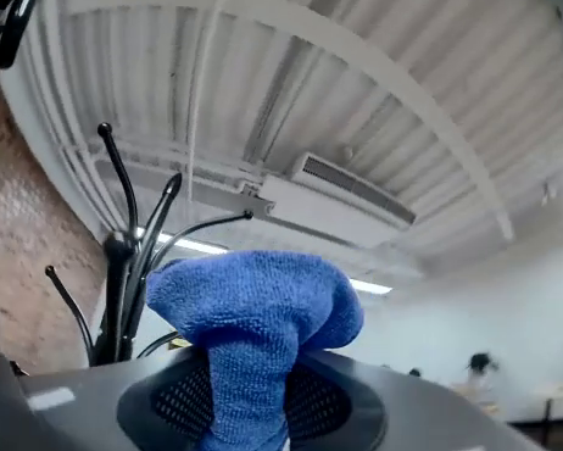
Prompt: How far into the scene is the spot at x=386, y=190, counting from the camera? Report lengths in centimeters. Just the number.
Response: 187.9

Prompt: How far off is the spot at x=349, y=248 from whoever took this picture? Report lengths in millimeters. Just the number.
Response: 2380

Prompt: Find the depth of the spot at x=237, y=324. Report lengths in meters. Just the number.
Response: 0.061

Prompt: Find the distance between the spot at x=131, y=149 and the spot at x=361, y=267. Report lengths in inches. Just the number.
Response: 151.7

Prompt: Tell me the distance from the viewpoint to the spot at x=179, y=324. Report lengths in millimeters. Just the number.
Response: 63

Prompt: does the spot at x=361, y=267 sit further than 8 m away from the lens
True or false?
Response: False.

